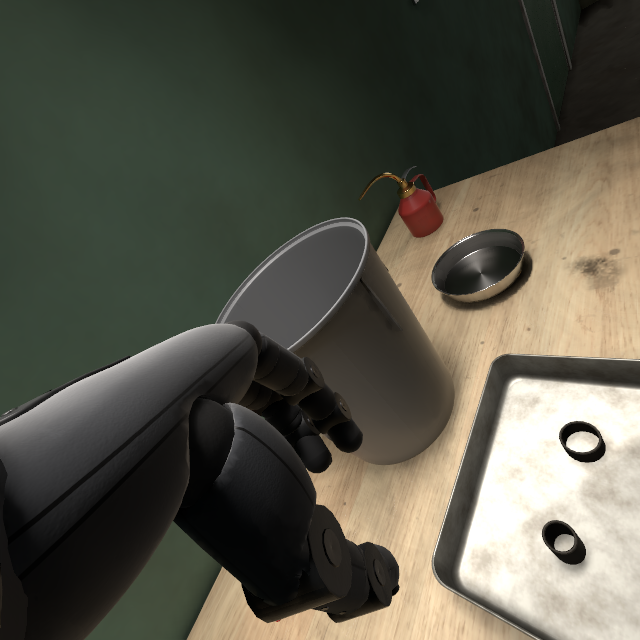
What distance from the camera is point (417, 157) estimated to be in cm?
108.6

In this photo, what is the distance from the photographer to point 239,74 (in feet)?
2.180

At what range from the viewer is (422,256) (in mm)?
769

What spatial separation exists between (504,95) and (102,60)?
5.817 ft

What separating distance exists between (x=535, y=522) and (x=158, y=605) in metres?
0.505

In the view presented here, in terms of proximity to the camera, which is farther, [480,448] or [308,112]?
[308,112]

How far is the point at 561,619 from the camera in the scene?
306mm

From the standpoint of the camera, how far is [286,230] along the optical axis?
2.346 feet

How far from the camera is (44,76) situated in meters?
0.459

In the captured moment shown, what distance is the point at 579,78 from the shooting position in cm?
256.7

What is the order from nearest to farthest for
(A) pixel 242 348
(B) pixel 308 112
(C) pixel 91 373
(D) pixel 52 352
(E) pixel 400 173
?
(C) pixel 91 373 < (A) pixel 242 348 < (D) pixel 52 352 < (B) pixel 308 112 < (E) pixel 400 173

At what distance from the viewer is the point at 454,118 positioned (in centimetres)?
128.4

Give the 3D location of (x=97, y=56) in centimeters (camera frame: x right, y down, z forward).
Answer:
(-30.9, -36.6, 50.3)

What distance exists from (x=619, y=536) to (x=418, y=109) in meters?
1.154

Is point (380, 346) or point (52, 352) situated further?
point (52, 352)

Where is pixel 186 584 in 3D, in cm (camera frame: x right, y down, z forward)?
(-19.7, 39.1, 53.5)

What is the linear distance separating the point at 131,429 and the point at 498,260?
0.647m

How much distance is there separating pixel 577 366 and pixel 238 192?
567 millimetres

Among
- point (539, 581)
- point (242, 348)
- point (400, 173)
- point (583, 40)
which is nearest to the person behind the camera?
point (242, 348)

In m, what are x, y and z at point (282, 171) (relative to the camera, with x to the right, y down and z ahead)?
(-0.074, -0.295, 0.719)

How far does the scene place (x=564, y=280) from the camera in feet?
1.698

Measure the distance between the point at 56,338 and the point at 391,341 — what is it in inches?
16.05

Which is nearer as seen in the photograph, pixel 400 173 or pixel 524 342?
pixel 524 342
